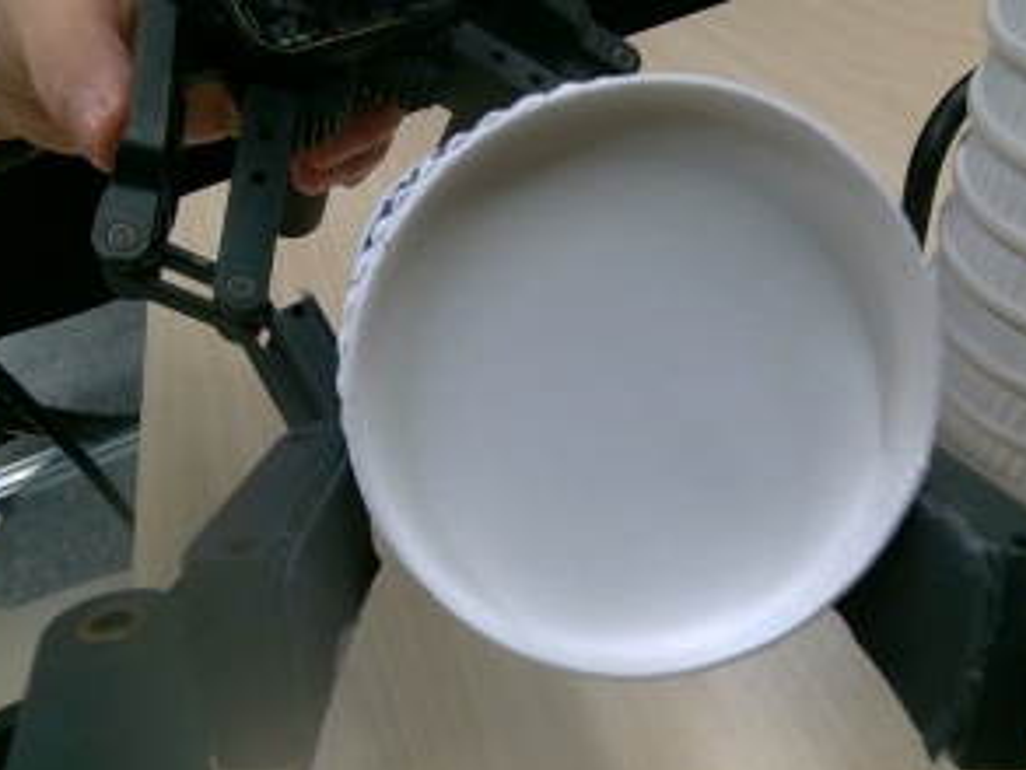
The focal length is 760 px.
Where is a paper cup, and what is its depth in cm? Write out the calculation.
Pixel: (642, 351)
Edges: (341, 376), (936, 376)
Size in pixels = 936 - 341 = 595 px
True size ~ 5.9 cm
Depth = focal length * true size / size in pixels = 760 * 5.9 / 595 = 7.5 cm
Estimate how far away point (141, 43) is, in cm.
14.5
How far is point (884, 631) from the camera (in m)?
0.087
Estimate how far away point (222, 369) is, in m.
0.367
